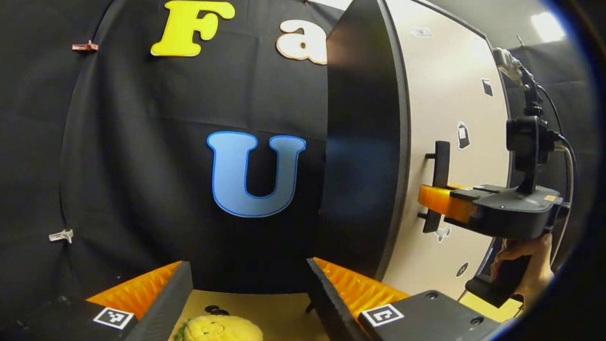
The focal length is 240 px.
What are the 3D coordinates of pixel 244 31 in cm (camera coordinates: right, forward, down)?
(-18.7, 69.8, -58.3)

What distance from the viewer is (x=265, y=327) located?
576 mm

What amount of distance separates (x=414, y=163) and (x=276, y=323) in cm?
67.7

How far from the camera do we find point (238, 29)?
0.69 meters

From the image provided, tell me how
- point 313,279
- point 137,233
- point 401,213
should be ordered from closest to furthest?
point 313,279
point 401,213
point 137,233

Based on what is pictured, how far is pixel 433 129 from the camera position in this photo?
1.091 ft

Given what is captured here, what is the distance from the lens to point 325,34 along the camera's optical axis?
830mm

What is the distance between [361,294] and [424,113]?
12.74 inches

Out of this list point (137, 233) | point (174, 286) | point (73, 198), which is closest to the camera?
point (174, 286)

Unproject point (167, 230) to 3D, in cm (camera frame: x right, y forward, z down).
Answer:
(-42.6, 64.3, 23.4)

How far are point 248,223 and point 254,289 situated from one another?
0.32 meters

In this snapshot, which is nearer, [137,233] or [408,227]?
[408,227]

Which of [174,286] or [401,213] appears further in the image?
[401,213]

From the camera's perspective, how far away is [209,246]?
2.325ft

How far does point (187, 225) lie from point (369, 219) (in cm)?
57.0

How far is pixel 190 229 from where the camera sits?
26.67 inches

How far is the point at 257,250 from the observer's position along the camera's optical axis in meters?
0.77

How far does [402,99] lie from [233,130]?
0.55 meters

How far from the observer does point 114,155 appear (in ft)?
1.78

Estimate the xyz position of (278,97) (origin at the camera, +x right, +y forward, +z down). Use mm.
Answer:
(-75, 766, -288)

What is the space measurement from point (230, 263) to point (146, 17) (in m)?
1.09

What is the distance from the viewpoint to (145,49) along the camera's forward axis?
0.55 meters

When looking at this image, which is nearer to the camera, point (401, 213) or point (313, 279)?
point (313, 279)
